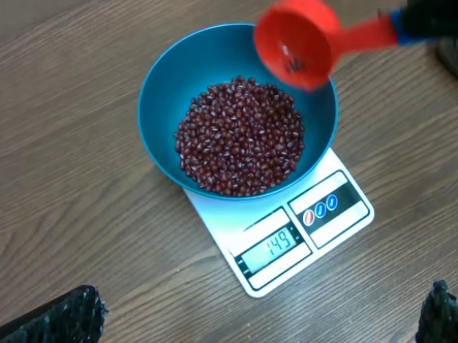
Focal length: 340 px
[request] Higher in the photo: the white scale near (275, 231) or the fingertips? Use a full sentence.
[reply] In the photo, the white scale near (275, 231) appears higher than the fingertips.
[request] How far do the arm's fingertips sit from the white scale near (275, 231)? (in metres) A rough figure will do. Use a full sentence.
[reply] Distance from the claw tips to the white scale is estimated at 0.24 m.
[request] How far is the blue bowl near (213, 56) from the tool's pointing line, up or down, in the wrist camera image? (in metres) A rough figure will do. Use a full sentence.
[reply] Looking through the wrist camera, the vertical separation between the gripper's forward line and the blue bowl is 0.04 m up.
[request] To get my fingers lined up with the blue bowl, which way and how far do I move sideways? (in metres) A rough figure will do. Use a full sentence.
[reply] Relative to the jaws, the side-to-side position of the blue bowl is 0.05 m left.
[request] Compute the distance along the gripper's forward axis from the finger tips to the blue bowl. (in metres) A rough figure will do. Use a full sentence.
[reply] Only counting the approach direction, the blue bowl is forward of the fingertip plane by 0.28 m.
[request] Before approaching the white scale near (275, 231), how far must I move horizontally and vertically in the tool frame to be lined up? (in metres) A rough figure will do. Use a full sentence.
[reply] To center the white scale near (275, 231) on the tool axis, the gripper moves 0.01 m right and 0.11 m down.
